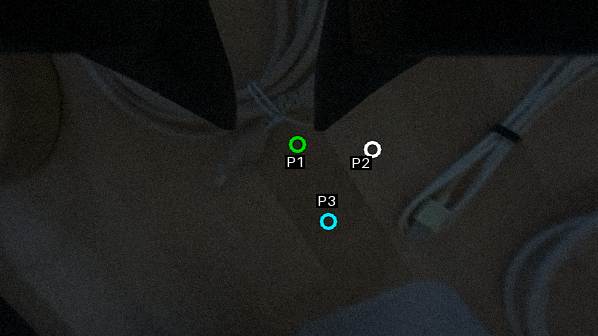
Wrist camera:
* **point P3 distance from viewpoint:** 0.20 m.
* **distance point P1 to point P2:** 0.04 m.
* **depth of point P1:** 0.18 m.
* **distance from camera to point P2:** 0.18 m.
